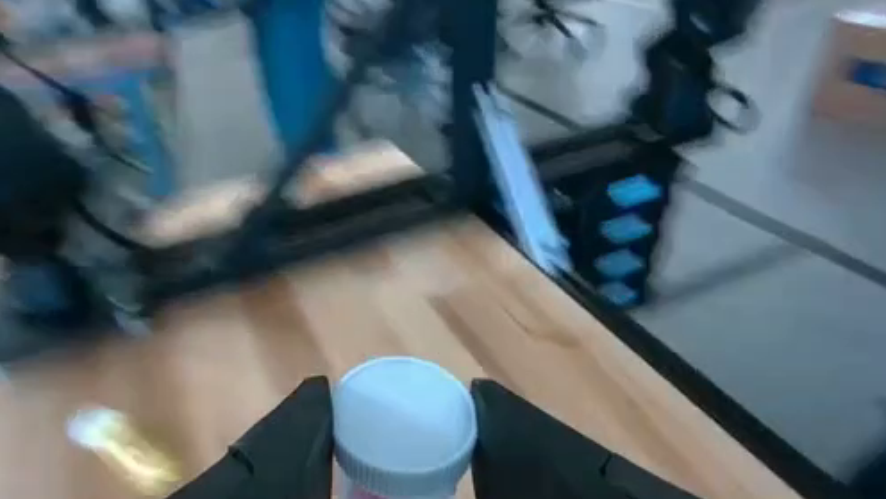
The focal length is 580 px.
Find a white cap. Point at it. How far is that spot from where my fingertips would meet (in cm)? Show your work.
Where the fingertips would meet: at (411, 408), depth ~ 11.0 cm
White cap: at (402, 403), depth ~ 10.1 cm
Forward = object depth - fingertip depth = 10.1 - 11.0 = -0.9 cm
Right of the fingertips ~ -0.2 cm
Down from the fingertips ~ -0.2 cm
Total distance = sqrt(forward**2 + right**2 + down**2) = sqrt((-0.9)**2 + (-0.2)**2 + (-0.2)**2) = 0.9 cm
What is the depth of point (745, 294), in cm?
169.4
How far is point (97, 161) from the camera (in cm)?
45.5
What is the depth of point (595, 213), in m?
0.578
